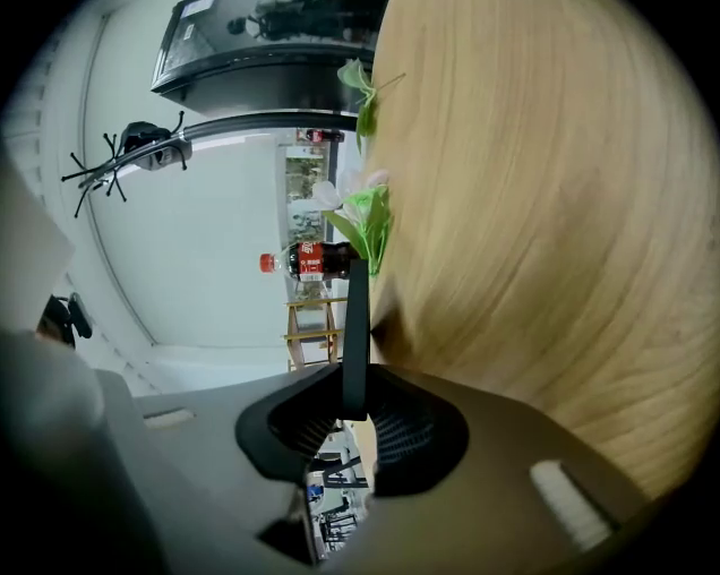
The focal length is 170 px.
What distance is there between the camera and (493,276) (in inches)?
2.42

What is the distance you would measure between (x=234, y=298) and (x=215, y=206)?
69.1 cm

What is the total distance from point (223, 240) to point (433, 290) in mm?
1265

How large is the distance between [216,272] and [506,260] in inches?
56.71

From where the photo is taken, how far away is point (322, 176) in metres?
0.977

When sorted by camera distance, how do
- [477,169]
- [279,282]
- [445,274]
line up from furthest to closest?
[279,282]
[445,274]
[477,169]

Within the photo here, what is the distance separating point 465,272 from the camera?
7.7cm

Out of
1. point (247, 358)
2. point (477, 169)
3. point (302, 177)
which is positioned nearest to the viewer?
point (477, 169)

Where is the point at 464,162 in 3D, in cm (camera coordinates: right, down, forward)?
(5.3, -6.2, 6.6)

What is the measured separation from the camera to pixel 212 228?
0.842 metres

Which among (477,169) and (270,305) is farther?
(270,305)

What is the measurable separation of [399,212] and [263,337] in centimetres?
170.7

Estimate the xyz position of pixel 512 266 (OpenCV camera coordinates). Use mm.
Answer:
(58, -8, 53)

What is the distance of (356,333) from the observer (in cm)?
10.9

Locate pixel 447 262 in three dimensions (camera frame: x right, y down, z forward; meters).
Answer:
(0.049, -0.014, 0.089)

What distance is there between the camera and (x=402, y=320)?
0.148m

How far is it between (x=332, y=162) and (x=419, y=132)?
1.043 m

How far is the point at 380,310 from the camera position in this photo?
20.2 centimetres

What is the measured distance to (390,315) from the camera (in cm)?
17.5

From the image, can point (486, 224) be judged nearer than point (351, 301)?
Yes

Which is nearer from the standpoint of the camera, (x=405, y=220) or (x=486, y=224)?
(x=486, y=224)

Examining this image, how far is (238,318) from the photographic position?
1.266 m

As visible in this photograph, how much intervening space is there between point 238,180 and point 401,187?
3.545ft
